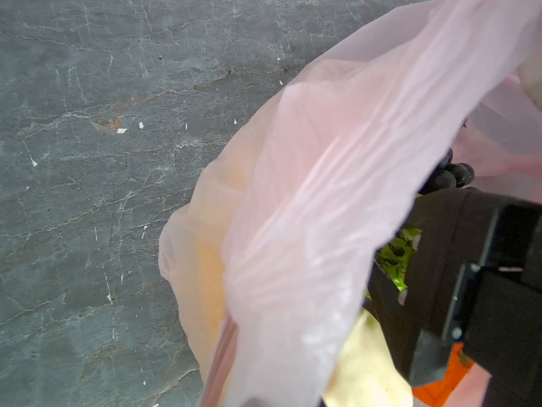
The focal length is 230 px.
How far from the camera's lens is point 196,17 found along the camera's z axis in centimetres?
20.5

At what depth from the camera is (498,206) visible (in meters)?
0.064

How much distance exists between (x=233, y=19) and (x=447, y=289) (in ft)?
0.825

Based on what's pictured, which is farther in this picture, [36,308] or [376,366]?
[36,308]

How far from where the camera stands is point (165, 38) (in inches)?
7.71

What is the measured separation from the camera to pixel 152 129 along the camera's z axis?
0.179 metres

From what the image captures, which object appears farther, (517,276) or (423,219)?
(423,219)

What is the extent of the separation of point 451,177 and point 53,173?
0.282 metres

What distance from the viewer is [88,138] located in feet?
0.560

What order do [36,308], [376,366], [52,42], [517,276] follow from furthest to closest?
[52,42], [36,308], [376,366], [517,276]

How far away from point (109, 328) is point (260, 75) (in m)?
0.213

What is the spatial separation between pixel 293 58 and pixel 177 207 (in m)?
0.165

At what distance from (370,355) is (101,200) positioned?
0.191 meters

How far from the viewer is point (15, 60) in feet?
0.567

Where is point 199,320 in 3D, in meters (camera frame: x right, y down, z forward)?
(-0.047, 0.071, 0.155)

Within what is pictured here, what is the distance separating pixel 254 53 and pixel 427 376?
0.236 m

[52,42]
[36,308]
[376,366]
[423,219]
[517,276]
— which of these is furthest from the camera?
[52,42]

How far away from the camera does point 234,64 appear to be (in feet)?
0.662

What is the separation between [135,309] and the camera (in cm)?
15.5

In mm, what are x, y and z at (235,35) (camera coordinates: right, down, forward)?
(-33, -147, 208)

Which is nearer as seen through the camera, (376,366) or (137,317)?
(376,366)

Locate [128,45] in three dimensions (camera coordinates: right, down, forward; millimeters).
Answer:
(-119, -124, 189)

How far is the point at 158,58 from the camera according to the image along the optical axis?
191 millimetres
